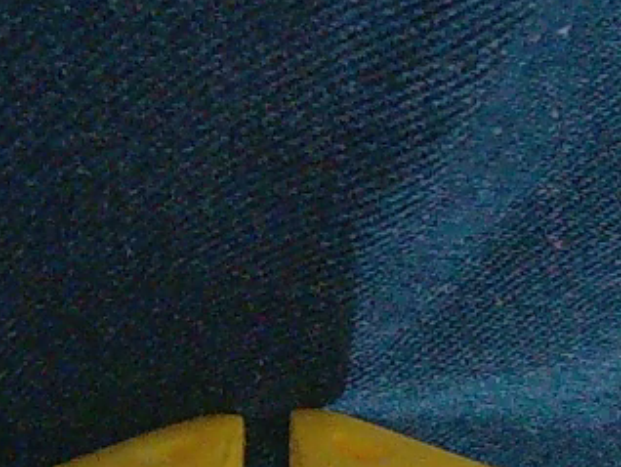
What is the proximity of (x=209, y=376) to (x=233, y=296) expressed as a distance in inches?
0.42

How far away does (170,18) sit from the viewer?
0.07 m

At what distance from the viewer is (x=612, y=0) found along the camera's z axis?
0.287ft

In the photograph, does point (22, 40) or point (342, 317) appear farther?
point (342, 317)

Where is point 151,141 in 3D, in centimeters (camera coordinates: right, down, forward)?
(-1.6, -0.9, 7.6)

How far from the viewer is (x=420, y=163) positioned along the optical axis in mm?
83

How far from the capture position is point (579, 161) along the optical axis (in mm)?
94

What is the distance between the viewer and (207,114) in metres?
0.08

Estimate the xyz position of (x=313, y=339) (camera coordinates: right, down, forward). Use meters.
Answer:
(0.000, 0.012, 0.092)

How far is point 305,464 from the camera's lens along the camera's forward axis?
7.8 cm

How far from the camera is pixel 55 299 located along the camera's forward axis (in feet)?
0.26

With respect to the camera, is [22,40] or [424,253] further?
[424,253]

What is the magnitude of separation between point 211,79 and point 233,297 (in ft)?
0.08

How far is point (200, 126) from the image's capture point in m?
0.08

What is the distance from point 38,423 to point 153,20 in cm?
4.6

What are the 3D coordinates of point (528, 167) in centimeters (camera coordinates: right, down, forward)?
(2.6, -0.8, 9.2)

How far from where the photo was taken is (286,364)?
93 millimetres

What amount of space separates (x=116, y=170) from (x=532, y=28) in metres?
0.05

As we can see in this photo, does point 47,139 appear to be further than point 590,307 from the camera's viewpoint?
No

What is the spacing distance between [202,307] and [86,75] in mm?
29
